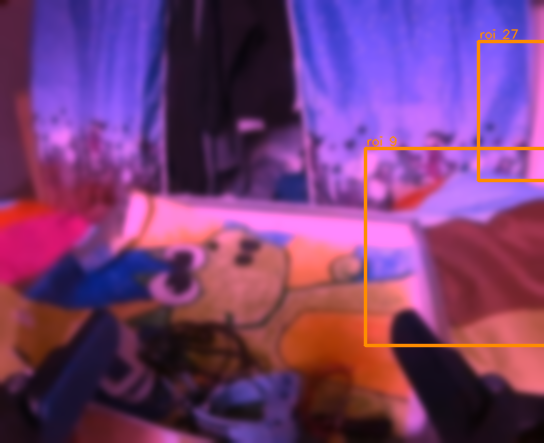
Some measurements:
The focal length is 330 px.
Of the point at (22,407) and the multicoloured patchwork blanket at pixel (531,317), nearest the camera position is the point at (22,407).
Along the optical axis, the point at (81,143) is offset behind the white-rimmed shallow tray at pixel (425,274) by 73.9 cm.
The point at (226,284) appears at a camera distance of 32.1 cm.
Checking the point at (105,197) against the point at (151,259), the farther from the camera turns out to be the point at (105,197).
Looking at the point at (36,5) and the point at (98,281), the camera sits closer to the point at (98,281).
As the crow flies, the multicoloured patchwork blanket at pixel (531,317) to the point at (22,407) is 35.8 cm.
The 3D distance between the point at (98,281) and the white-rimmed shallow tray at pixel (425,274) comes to 33.3 cm.
